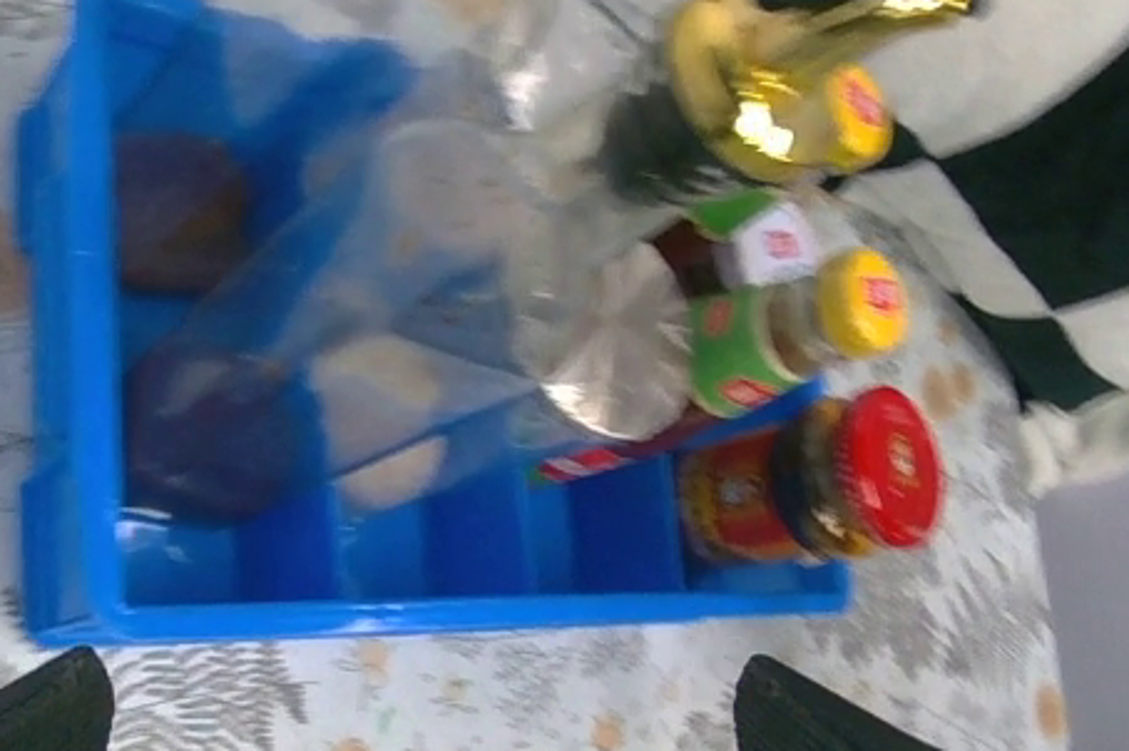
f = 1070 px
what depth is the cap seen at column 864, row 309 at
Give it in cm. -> 31.4 cm
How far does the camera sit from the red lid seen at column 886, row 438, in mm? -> 412 mm
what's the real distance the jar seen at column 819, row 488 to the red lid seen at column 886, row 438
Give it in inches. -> 1.3 in
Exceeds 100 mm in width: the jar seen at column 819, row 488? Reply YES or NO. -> NO
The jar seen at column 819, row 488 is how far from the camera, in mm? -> 411 mm
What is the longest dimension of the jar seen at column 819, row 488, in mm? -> 105 mm
